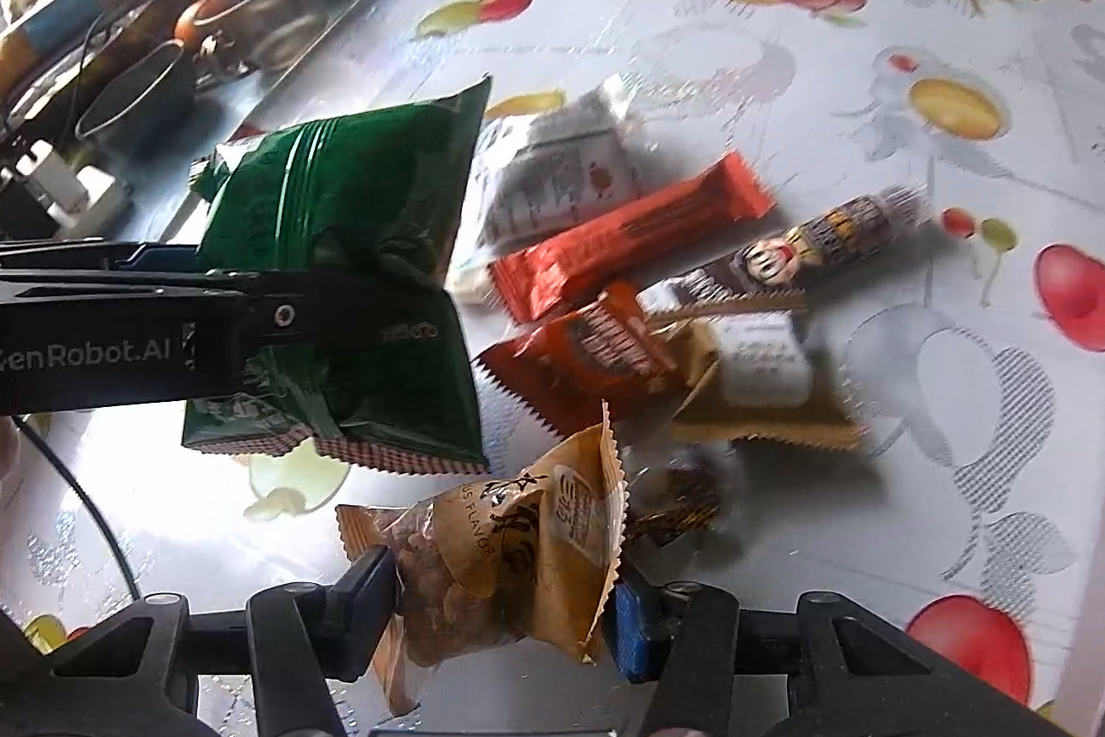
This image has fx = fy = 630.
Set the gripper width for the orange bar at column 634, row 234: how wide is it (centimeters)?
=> 2.7
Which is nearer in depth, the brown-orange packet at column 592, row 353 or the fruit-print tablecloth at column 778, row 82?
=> brown-orange packet
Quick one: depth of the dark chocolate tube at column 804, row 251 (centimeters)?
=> 21.2
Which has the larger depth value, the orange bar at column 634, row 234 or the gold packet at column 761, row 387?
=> orange bar
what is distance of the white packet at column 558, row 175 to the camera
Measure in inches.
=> 10.4
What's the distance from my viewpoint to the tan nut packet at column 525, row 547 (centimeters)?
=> 12.6
